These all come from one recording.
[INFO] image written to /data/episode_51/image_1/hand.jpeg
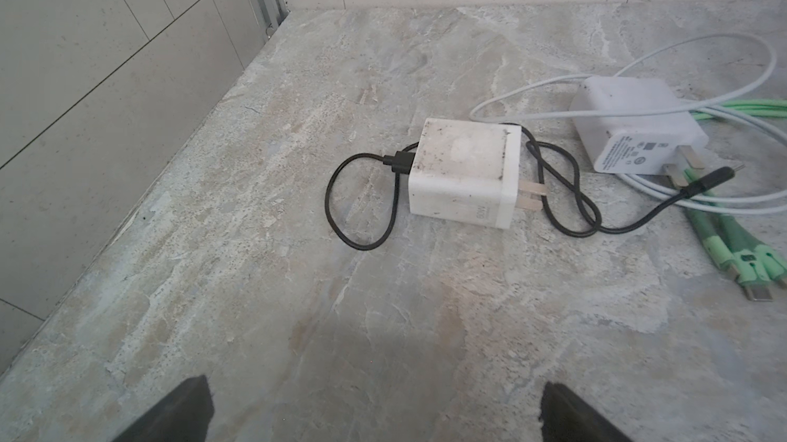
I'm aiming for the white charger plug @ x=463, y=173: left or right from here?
Right.
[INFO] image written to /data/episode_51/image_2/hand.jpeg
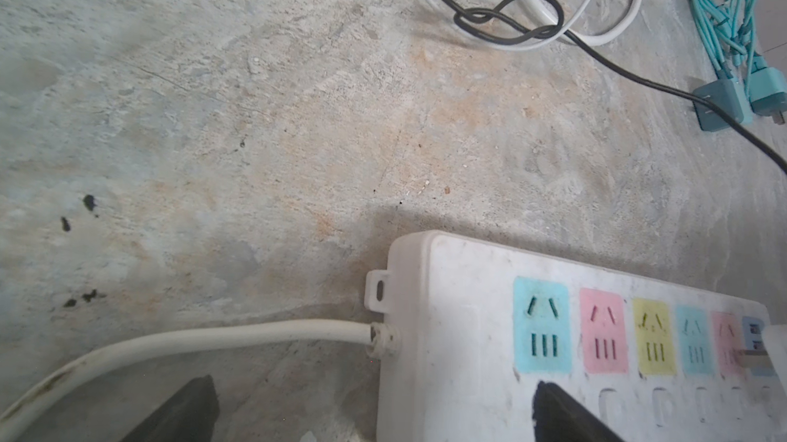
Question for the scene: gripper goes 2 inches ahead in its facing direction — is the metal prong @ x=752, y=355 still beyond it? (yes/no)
Yes.
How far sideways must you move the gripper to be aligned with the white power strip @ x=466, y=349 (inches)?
Right by 1.3 inches.
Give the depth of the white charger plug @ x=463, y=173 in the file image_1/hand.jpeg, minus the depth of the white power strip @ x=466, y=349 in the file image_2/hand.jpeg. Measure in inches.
2.5 inches.
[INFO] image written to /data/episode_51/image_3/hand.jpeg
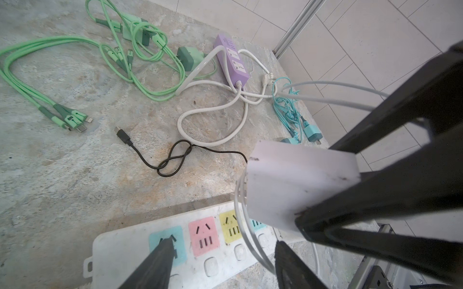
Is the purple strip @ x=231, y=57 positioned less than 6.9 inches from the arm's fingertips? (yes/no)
No.
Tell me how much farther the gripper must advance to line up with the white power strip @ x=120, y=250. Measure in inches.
1.4 inches.
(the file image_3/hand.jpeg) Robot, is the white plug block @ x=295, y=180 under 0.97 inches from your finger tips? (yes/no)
No.
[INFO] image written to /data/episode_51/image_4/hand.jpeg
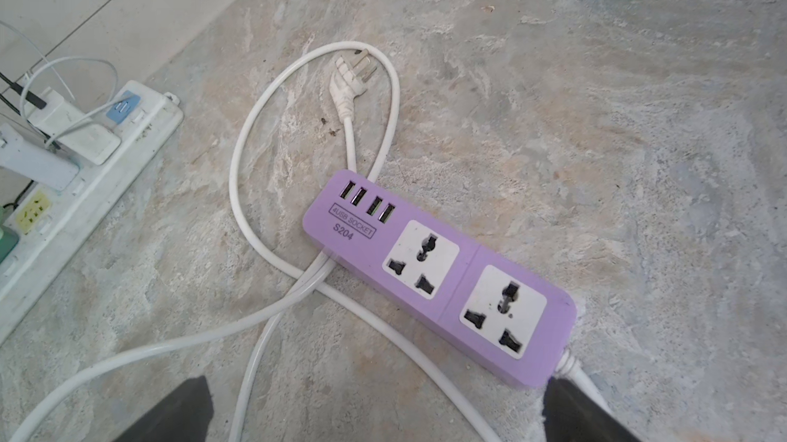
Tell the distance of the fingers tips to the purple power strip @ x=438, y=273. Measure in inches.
4.3 inches.
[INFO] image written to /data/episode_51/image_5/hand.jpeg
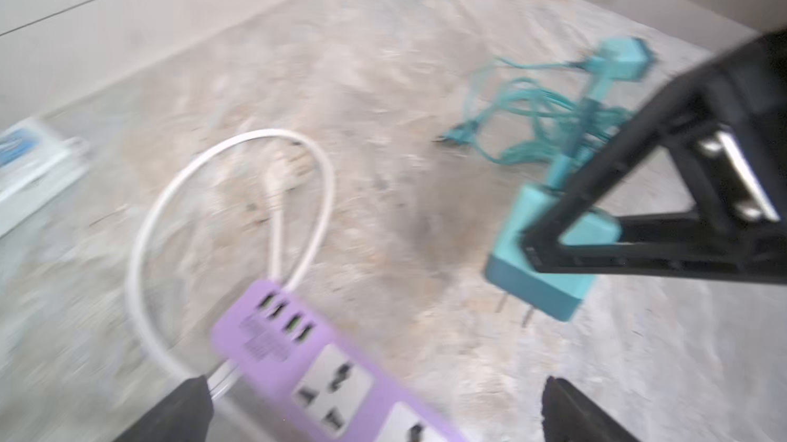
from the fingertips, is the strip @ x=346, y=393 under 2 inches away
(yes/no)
No.
